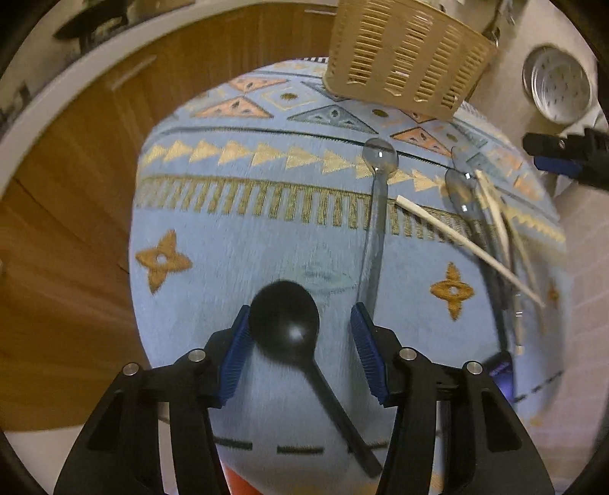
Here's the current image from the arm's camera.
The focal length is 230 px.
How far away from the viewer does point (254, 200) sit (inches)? About 6.2 in from the camera.
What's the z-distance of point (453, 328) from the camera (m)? Its depth is about 0.137 m.
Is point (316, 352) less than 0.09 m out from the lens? no
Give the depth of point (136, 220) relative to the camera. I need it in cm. About 14.4 cm.
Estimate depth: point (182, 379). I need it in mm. Around 64 mm.
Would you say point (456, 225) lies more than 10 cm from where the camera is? yes
